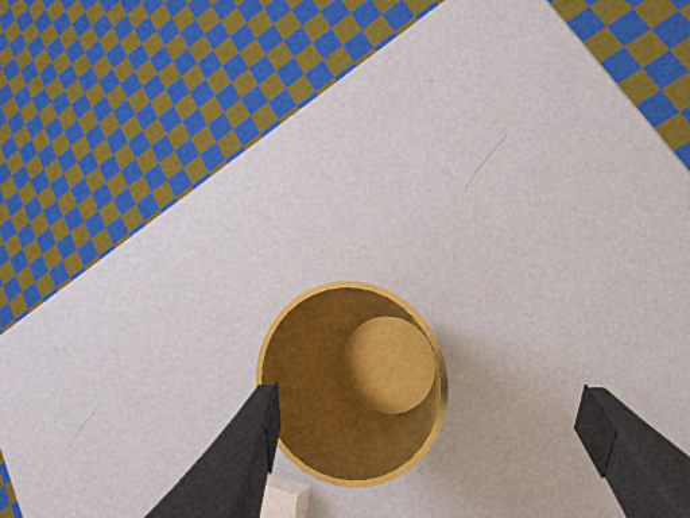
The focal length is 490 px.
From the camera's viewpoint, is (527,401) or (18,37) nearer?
(527,401)

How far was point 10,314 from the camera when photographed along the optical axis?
128.7cm

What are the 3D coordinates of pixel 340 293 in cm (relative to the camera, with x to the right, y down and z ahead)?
(-0.2, 1.6, 23.6)

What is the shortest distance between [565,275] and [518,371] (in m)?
0.059

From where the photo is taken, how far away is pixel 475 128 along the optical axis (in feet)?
0.975

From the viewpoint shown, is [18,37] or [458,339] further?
[18,37]

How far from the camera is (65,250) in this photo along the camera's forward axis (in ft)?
4.102

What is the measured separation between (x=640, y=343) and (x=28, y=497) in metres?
0.434

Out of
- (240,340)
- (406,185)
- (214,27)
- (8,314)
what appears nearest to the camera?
(406,185)

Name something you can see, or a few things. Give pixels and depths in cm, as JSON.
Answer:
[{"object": "cup", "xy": [355, 383], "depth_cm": 30.0}, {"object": "block", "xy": [285, 498], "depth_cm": 29.1}]

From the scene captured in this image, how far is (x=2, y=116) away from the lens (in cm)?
137.5

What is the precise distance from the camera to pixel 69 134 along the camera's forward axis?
128.8 centimetres

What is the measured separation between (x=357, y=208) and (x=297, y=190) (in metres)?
0.045

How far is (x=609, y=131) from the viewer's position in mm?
273

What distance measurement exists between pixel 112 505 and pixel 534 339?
0.309 metres

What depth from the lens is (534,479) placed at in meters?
0.267

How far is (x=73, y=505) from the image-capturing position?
36.1cm

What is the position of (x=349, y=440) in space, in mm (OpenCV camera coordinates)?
(2, 93, 254)
